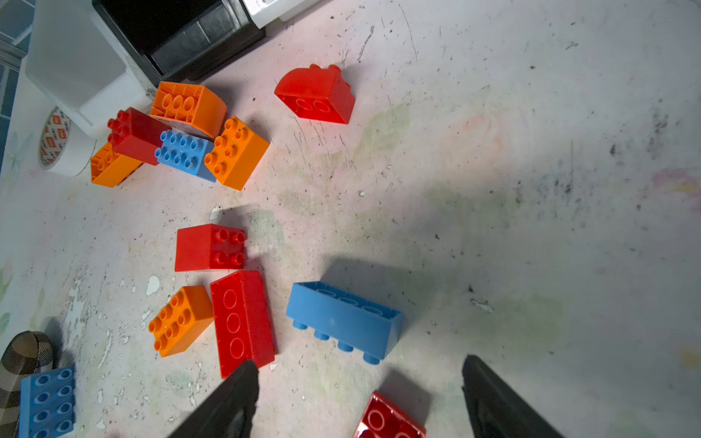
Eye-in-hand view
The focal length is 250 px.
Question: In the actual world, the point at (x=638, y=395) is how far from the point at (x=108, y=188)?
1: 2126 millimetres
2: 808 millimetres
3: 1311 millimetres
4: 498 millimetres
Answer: 4: 498 millimetres

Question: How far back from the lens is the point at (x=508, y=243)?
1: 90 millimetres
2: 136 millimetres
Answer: 2: 136 millimetres

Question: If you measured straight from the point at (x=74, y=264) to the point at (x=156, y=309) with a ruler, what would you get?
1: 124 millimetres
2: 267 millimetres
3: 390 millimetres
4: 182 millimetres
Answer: 4: 182 millimetres

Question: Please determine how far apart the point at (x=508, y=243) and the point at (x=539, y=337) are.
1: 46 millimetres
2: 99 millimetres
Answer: 1: 46 millimetres

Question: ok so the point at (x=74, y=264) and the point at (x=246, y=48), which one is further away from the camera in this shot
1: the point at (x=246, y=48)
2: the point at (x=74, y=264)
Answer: 2: the point at (x=74, y=264)

